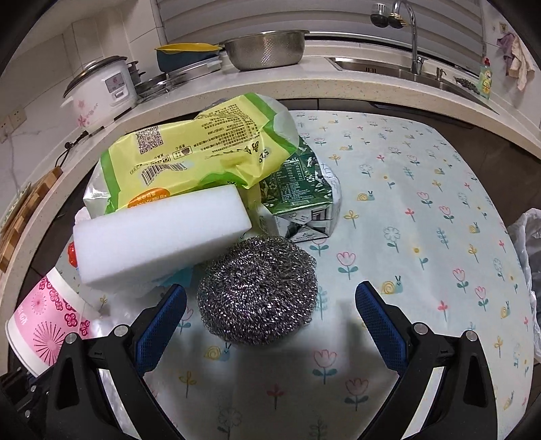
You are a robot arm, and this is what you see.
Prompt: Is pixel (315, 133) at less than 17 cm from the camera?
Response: No

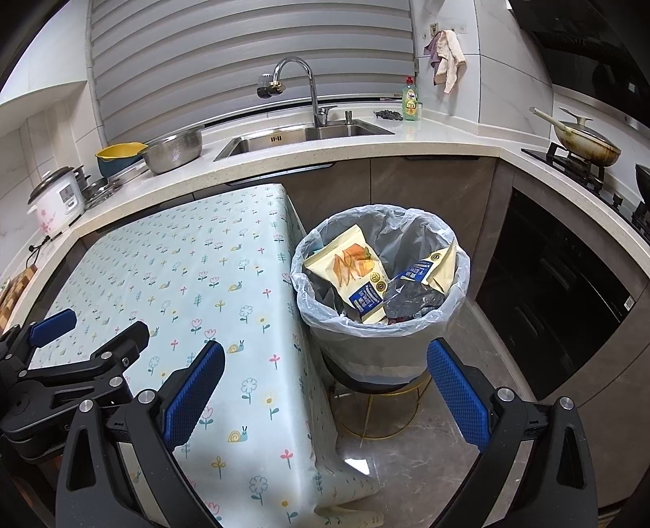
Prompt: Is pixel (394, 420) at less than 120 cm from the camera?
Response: Yes

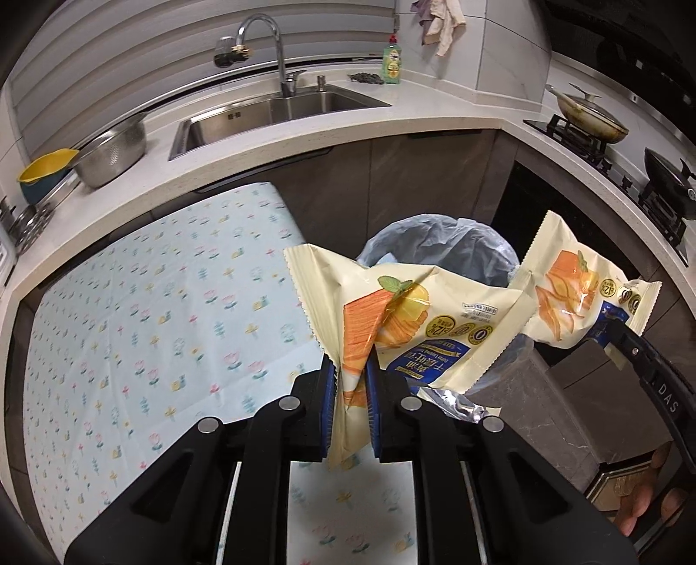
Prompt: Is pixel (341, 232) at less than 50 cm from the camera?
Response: No

